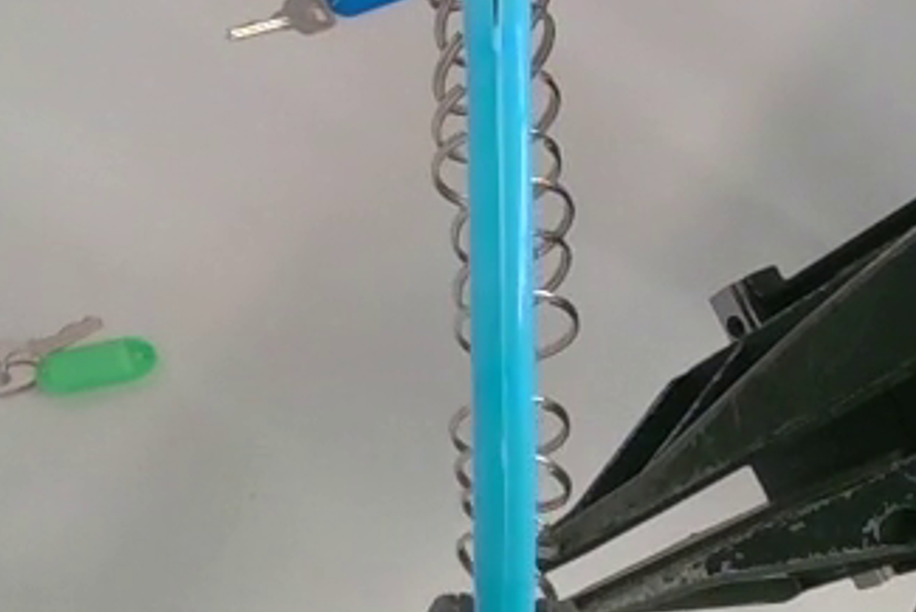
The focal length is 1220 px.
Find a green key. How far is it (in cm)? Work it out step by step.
Location: (97, 365)
Endpoints: (37, 376), (156, 356)
Apparent size = √((156 − 37)² + (376 − 356)²) = 121 px
Actual size ≈ 4.7 cm
Depth = focal length × actual size ÷ apparent size = 1220 × 4.7 ÷ 121 = 47.4 cm
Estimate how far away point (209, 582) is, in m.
0.47
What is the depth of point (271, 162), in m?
0.56
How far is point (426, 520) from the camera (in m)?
0.50
